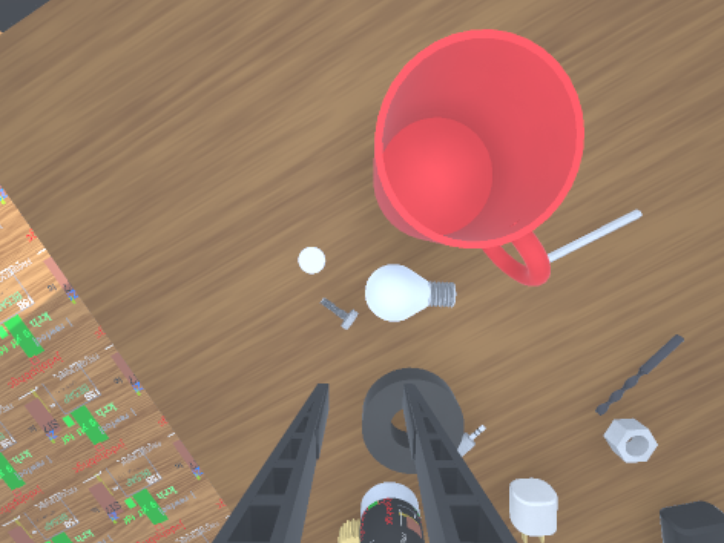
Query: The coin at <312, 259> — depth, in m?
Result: Around 0.229 m.
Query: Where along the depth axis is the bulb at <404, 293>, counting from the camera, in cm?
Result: 19.5 cm or so.
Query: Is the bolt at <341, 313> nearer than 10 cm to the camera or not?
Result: no
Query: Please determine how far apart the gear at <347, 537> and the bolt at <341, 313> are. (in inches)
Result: They're about 6.8 in apart.
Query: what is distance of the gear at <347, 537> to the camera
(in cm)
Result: Close to 24.3 cm.
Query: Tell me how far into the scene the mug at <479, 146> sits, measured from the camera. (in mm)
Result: That's 213 mm.
